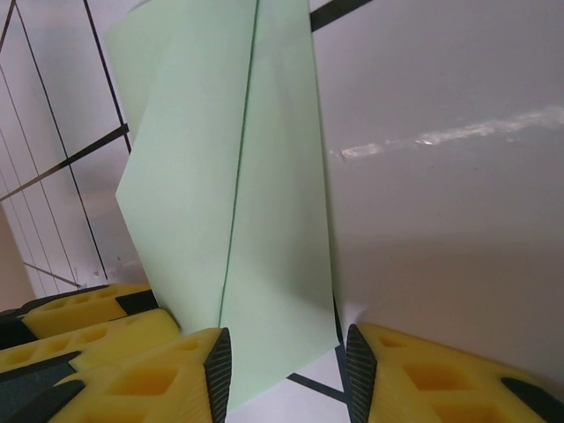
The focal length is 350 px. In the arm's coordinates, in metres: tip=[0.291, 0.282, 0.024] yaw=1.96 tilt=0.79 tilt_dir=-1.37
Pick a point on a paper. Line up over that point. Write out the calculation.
Paper: pixel (238, 176)
Spot straight below the gripper: (319, 322)
Error right in the picture: about -0.031 m
Error up in the picture: about 0.040 m
Picture right, in the arm's axes = (cos(yaw), sin(yaw)) = (cos(1.96), sin(1.96)) = (-0.379, 0.925)
Picture up, in the arm's axes = (-sin(yaw), cos(yaw)) = (-0.925, -0.379)
Move = error right * picture right + error up * picture up = -0.031 * (-0.379, 0.925) + 0.040 * (-0.925, -0.379) = (-0.025, -0.044) m
Goal = tip + move = (0.291, 0.282) + (-0.025, -0.044) = (0.266, 0.238) m
Distance to move = sqrt((-0.025)^2 + (-0.044)^2) = 0.051 m
Lined up before the move (within 0.02 m)? 0.051 >= 0.02, so no
